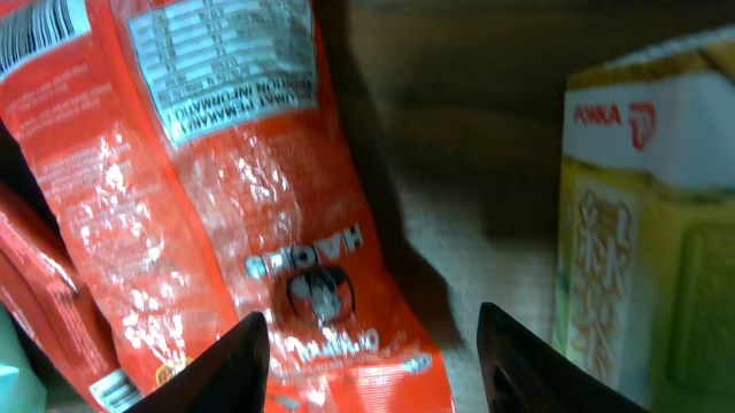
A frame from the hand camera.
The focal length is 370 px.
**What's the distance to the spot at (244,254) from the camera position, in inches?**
About 3.9 in from the camera.

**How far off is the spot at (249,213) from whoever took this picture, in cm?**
9.6 cm.

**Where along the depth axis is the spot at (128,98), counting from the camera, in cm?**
Looks like 9.5 cm.

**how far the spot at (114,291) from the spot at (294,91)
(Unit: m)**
It's about 0.081 m.

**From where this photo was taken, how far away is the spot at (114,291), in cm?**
The spot at (114,291) sits about 11.1 cm away.

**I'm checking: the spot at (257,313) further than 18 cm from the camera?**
No.

